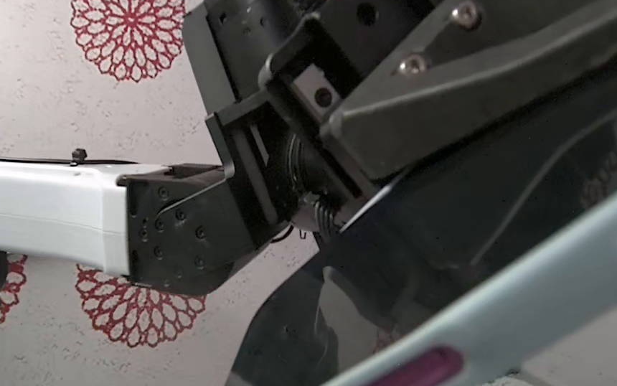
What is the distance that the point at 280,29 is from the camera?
21.5cm

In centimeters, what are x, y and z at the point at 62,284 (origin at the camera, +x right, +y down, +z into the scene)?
(-37.0, 12.9, 67.1)

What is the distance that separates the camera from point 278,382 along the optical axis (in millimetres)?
89

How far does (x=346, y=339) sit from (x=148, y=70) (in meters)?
0.699

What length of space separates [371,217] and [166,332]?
0.680 m

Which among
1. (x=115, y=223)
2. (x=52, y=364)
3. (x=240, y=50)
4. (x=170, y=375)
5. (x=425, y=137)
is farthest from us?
(x=170, y=375)

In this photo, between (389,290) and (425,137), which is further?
(425,137)

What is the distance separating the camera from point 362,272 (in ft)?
0.338

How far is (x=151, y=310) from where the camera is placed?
2.365 feet

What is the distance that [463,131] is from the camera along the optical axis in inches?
4.47

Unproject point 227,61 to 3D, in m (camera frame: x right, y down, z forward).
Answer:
(-0.039, -0.058, 0.225)

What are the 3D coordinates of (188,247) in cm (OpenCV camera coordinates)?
(-6.1, 2.6, 23.5)

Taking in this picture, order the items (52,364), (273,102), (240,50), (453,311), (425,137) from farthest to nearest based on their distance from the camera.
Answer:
1. (52,364)
2. (240,50)
3. (273,102)
4. (425,137)
5. (453,311)

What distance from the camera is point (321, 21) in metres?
0.148

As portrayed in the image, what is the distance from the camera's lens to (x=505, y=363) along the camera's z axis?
6.5 centimetres

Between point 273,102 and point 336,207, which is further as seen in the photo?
point 336,207

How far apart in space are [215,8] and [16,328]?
63.9 centimetres

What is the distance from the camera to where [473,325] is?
65 mm

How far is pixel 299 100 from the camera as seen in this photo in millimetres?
154

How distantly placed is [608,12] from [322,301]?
0.070 m

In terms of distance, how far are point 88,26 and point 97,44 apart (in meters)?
0.027

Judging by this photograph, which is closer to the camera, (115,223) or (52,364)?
(115,223)

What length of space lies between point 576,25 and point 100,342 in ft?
2.449
